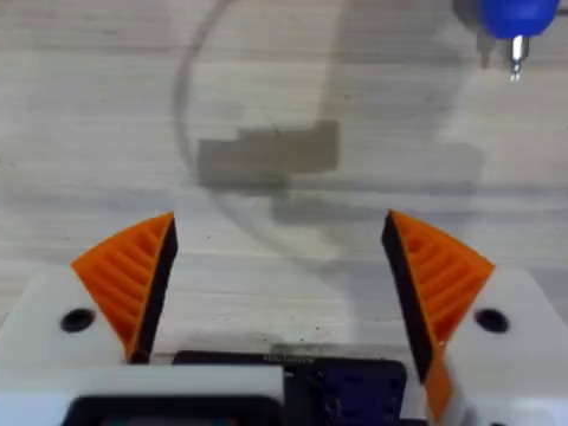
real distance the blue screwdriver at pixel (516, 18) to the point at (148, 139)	23.3 cm
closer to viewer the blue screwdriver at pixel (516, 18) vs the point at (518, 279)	The point at (518, 279)
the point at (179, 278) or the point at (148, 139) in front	The point at (148, 139)
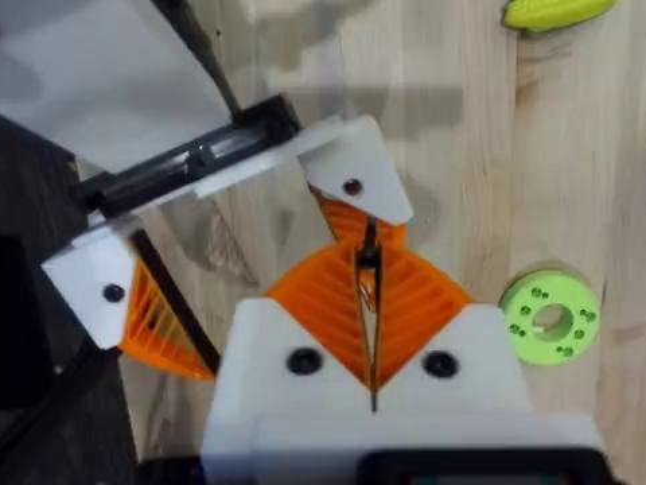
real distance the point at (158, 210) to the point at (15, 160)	101.9 cm
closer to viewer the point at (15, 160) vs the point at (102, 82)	The point at (102, 82)
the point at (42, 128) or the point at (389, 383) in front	The point at (389, 383)
